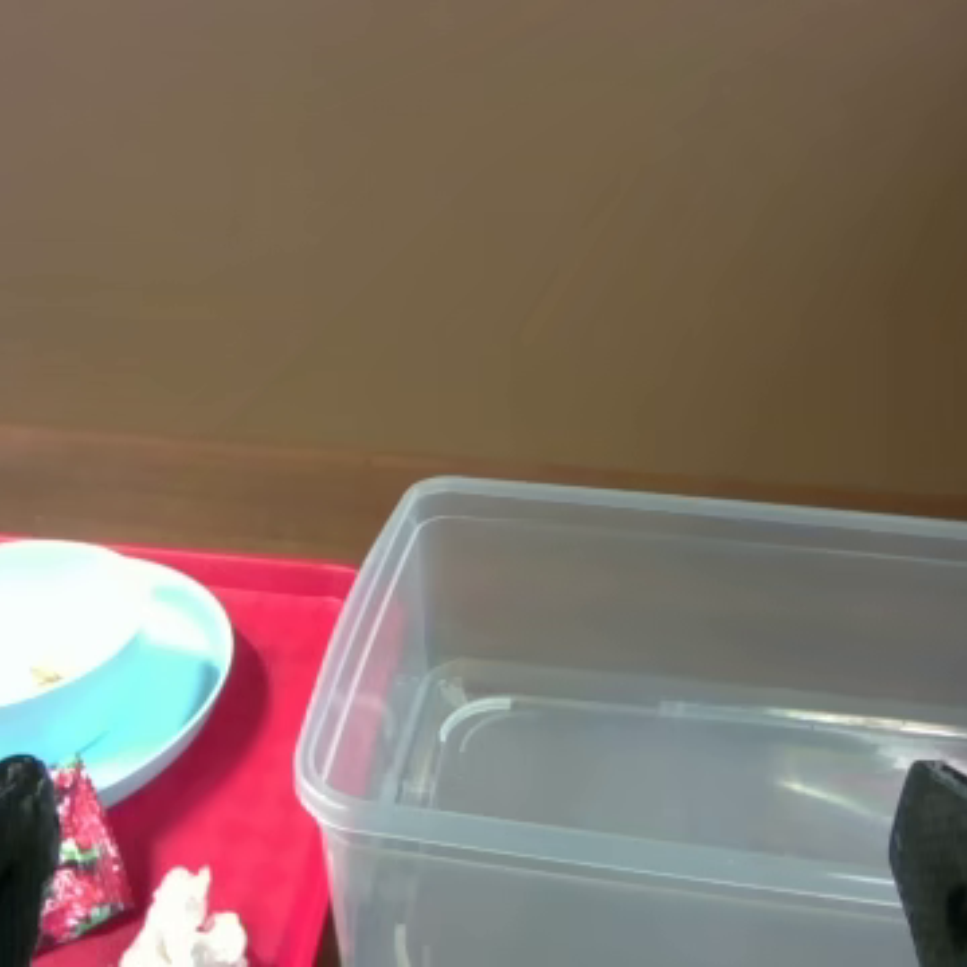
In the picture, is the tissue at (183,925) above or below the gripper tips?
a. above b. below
b.
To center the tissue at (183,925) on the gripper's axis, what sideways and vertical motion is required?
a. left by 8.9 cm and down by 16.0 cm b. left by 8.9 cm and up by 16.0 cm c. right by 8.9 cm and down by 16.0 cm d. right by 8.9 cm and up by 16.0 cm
a.
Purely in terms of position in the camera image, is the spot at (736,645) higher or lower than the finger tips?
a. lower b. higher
b.
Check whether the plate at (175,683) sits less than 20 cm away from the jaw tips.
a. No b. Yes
a.
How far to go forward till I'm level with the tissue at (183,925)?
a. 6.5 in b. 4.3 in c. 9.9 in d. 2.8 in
b.
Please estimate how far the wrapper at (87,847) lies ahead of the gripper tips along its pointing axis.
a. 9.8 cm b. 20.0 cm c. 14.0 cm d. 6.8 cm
c.
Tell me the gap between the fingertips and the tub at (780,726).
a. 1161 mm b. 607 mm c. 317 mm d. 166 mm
c.
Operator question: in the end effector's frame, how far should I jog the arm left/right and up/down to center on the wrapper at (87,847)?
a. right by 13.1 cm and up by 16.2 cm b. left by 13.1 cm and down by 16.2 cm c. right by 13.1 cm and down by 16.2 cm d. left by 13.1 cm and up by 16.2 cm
b.
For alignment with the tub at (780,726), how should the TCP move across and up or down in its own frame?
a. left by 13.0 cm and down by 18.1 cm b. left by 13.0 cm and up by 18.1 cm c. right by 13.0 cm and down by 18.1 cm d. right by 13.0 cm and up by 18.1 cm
c.
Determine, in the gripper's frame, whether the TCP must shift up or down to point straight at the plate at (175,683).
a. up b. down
b.
